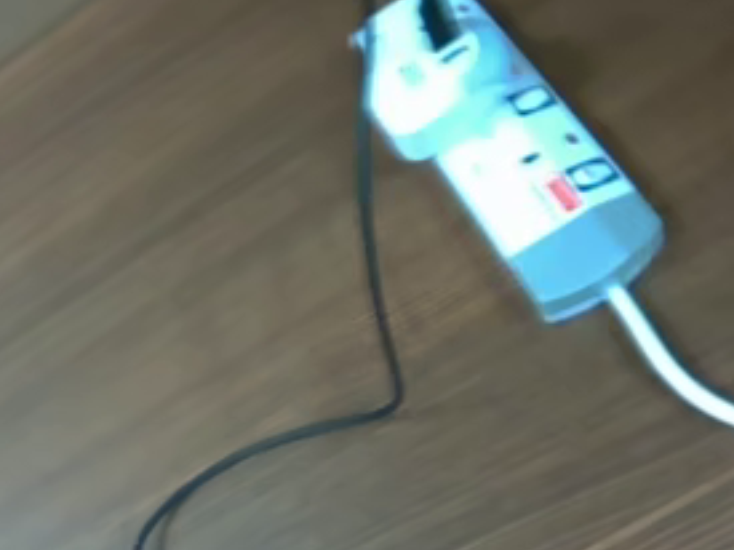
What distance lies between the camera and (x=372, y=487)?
405 mm

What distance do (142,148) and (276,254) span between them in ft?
0.450

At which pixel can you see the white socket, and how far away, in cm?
[511, 169], 42.6 cm

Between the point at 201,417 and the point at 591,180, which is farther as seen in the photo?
the point at 201,417

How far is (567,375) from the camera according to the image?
399 millimetres

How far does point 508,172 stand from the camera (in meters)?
0.426

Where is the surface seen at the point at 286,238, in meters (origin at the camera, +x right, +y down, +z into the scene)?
(-0.045, -0.019, 0.484)

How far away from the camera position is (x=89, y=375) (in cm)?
48.9

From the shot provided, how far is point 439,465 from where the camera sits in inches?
15.70

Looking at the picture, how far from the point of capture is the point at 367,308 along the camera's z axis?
1.467ft

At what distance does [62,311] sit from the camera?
51.7 cm

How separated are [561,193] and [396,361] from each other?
11.1 centimetres

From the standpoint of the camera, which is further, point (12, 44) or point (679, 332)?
point (12, 44)

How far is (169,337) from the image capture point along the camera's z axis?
0.481 meters

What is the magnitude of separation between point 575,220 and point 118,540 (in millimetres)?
278

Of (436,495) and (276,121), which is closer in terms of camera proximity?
(436,495)

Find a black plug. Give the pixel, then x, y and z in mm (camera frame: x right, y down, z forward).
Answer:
(431, 22), at (30, -120, 430)

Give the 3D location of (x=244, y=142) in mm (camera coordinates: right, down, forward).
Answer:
(-75, -79, 526)

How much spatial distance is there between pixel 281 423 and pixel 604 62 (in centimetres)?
25.0
